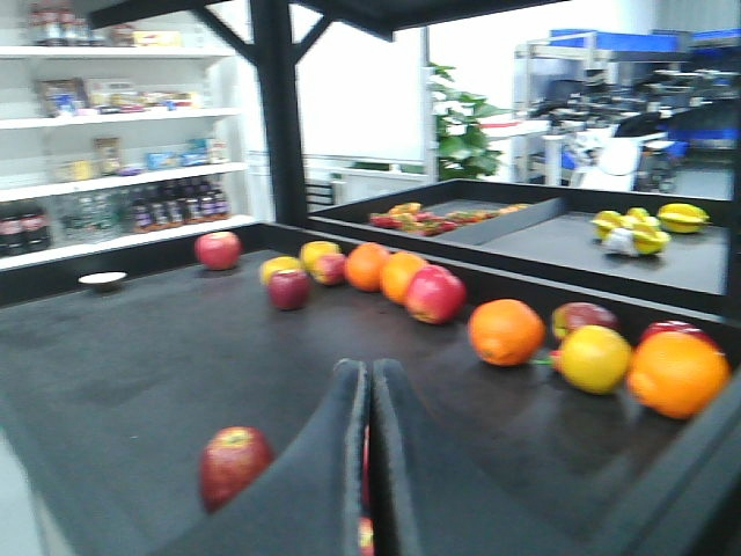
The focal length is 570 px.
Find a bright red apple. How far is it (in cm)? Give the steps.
Position in the image: (217, 248)
Edge pixels: (195, 250), (241, 250)
Size in the image = 241 − 195 = 46 px
True size ≈ 10.2 cm
Depth = focal length × true size / size in the image = 570 × 10.2 / 46 = 126.4 cm
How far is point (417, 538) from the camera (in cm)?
6.1
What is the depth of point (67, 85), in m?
2.790
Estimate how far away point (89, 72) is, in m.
2.905
